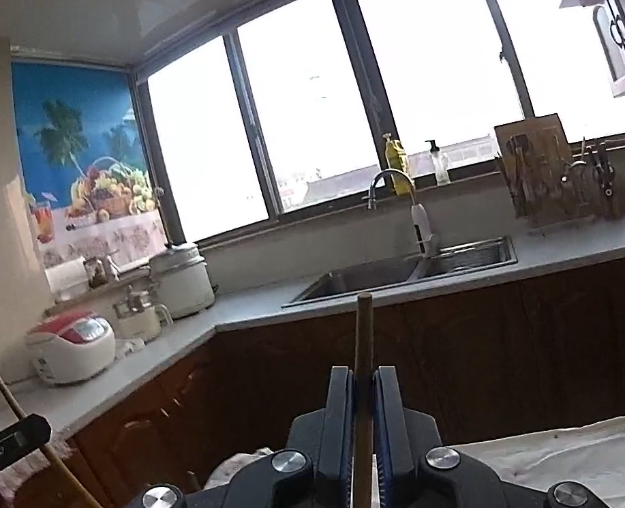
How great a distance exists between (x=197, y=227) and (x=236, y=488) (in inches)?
95.70

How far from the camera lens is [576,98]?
149.9cm

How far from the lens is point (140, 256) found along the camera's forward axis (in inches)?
84.59

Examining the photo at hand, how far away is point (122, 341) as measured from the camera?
4.827 ft

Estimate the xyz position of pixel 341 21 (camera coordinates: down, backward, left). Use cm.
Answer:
(-113.8, -182.8, -11.4)

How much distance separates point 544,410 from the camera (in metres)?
1.12

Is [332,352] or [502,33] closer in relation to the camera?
[332,352]

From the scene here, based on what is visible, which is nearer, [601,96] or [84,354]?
[84,354]

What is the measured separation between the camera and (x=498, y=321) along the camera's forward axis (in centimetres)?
113.9

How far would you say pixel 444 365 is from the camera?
123.0 cm

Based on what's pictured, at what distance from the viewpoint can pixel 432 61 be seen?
1.73 m

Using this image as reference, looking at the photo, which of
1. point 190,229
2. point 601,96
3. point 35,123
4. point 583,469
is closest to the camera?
point 583,469

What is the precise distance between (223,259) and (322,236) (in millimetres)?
603

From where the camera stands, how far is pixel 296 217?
2.04 metres

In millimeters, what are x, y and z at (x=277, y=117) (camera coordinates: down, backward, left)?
(-700, -2083, 188)

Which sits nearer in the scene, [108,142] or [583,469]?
[583,469]

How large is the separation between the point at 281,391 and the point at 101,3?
1.86 m

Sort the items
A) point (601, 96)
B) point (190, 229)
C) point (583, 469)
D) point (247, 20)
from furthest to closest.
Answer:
point (190, 229), point (247, 20), point (601, 96), point (583, 469)

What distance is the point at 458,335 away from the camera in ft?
3.92

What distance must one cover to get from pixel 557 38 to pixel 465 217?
0.96 meters

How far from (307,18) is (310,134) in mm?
620

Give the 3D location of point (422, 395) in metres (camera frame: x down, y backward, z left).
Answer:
(0.460, -1.279, -0.354)

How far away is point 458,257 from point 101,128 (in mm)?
1919
